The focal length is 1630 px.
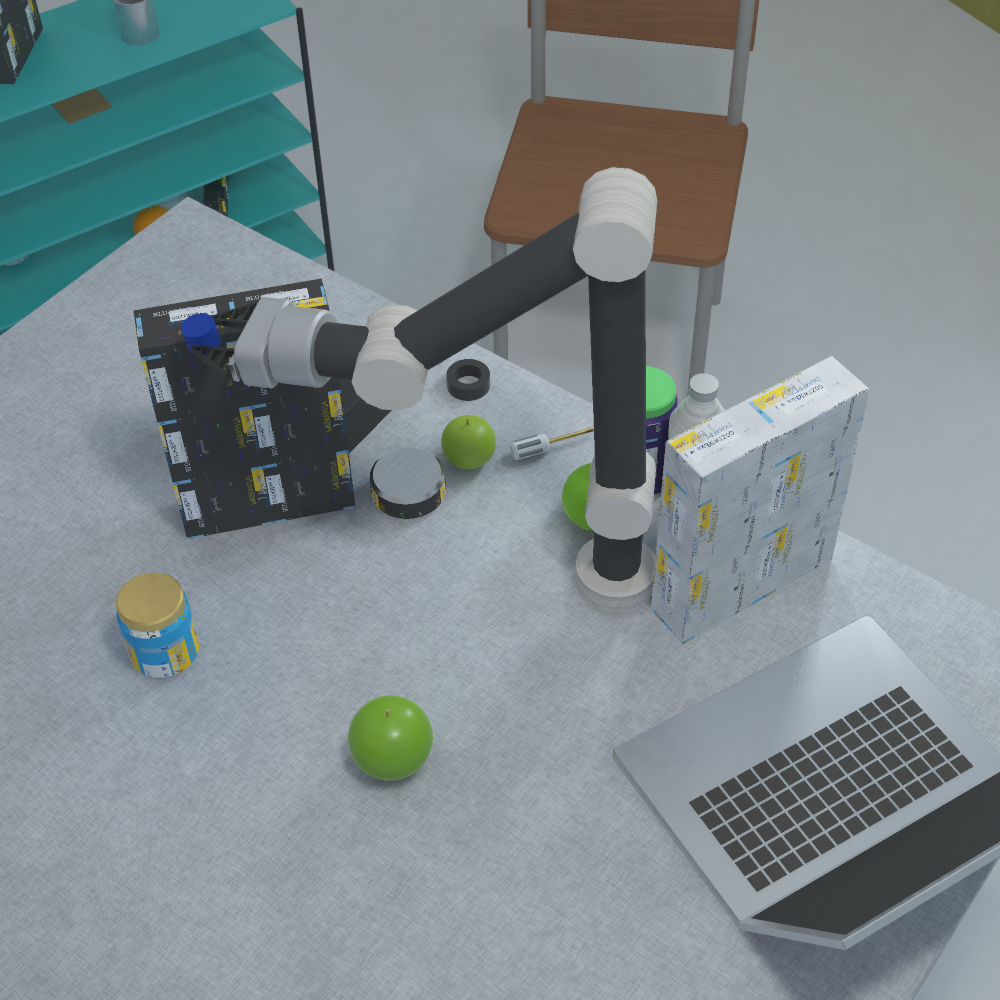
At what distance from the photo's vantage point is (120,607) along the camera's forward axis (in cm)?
164.8

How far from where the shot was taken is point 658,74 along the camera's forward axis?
3.990 meters

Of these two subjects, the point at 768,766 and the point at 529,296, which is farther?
the point at 768,766

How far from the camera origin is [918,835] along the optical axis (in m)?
1.507

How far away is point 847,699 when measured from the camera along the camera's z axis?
166.1 centimetres

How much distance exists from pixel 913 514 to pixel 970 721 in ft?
4.762

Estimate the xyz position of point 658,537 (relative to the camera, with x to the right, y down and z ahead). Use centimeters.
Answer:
(16.1, 3.8, 165.8)

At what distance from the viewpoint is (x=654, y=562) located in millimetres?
1753

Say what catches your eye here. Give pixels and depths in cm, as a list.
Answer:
- laptop (824, 790): 159.2 cm
- cylinder (200, 331): 155.2 cm

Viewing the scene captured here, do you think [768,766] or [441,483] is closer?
[768,766]

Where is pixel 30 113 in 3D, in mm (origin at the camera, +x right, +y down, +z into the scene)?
(-857, -706, 2978)

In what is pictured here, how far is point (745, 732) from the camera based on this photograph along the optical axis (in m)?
1.638

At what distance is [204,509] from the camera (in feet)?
5.900

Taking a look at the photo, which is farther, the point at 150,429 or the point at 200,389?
the point at 150,429

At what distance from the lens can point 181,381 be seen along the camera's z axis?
164.9 centimetres

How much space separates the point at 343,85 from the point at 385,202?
0.466 metres

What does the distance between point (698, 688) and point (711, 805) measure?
5.71 inches

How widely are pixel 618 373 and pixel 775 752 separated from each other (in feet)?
1.379
